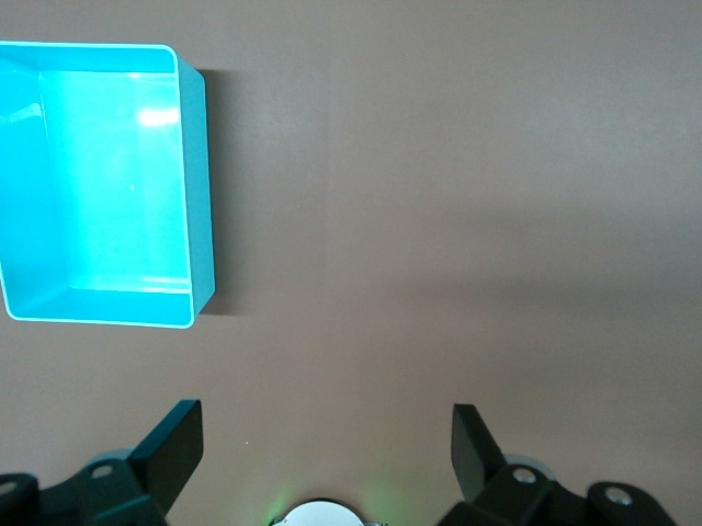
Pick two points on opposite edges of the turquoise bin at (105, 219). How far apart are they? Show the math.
Actual size: about 32.8 cm
Edges: (107, 44), (107, 323)
Apparent size = 323 - 44 = 279 px
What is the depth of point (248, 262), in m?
0.60
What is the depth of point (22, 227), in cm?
55.1
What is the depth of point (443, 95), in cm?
54.2
